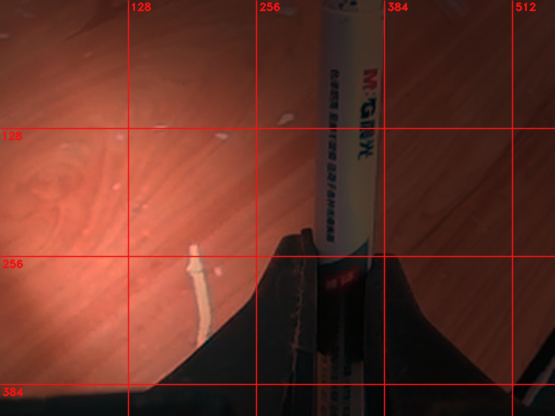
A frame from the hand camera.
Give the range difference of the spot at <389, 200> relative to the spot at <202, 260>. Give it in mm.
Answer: 38
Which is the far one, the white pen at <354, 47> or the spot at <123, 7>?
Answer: spot at <123, 7>
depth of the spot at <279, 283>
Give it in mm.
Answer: 120
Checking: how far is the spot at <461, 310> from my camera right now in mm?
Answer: 289
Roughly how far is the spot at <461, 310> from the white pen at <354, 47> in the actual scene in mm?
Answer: 198
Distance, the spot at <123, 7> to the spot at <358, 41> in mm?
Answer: 159
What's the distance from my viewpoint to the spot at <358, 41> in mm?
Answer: 110
